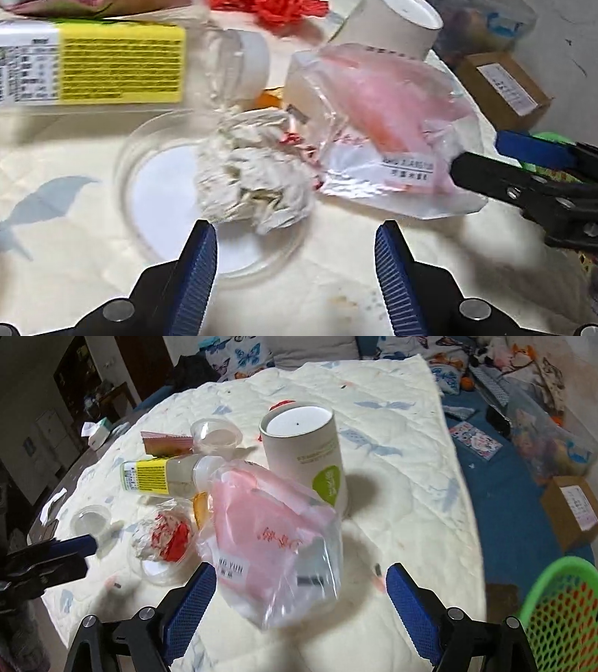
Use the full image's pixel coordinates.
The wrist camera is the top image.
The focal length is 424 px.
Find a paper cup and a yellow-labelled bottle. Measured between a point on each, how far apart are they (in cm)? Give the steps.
Paper cup: pixel (391, 23), depth ≈ 24.5 cm
Yellow-labelled bottle: pixel (75, 68), depth ≈ 17.0 cm
Difference across the image ≈ 16.0 cm
Depth difference = 24.5 - 17.0 = 7.5 cm
Straight-line distance = √(difference across the image² + depth difference²) = √(16.0² + 7.5²) = 17.7 cm
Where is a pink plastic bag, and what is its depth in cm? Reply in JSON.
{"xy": [385, 126], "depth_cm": 22.7}
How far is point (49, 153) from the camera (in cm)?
18.6
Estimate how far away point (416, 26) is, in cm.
24.4
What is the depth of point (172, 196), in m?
0.200
